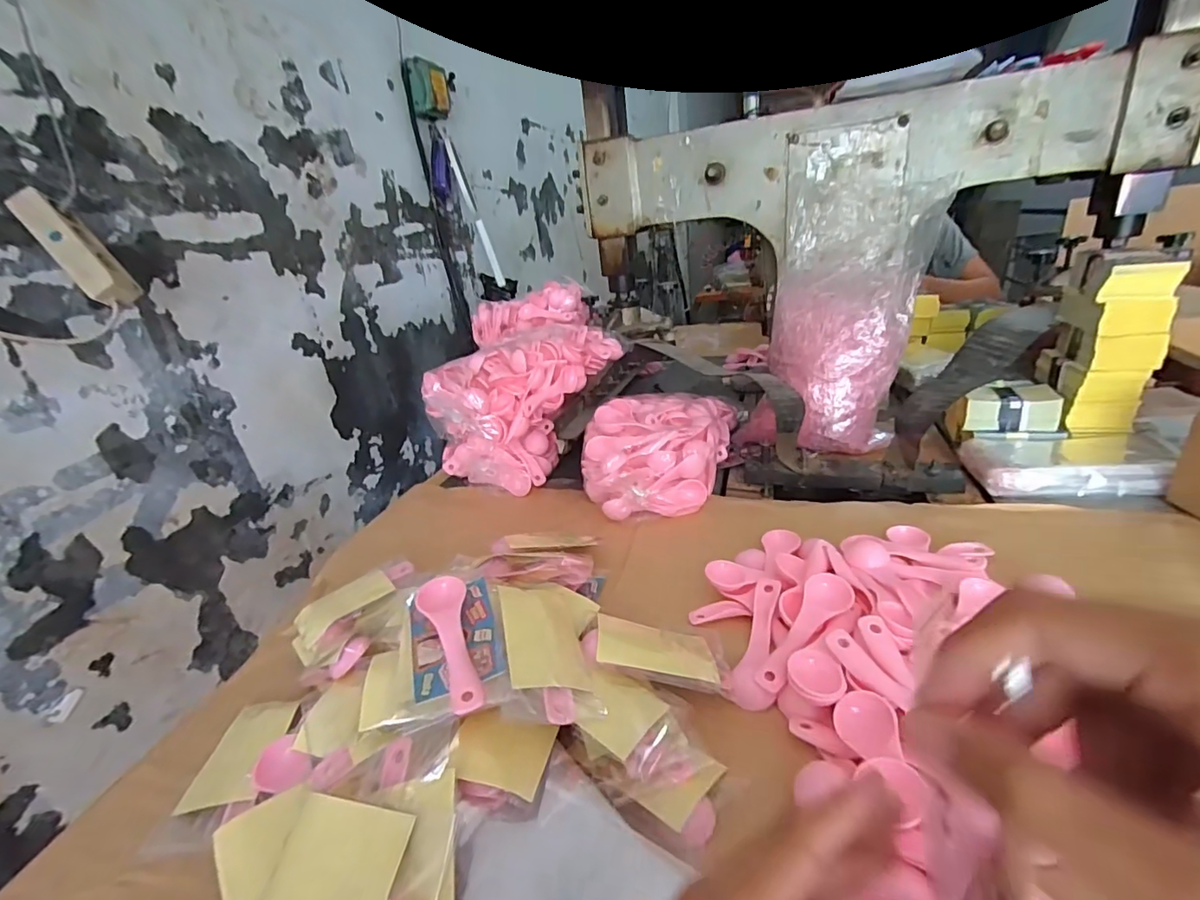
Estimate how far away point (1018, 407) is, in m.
0.63
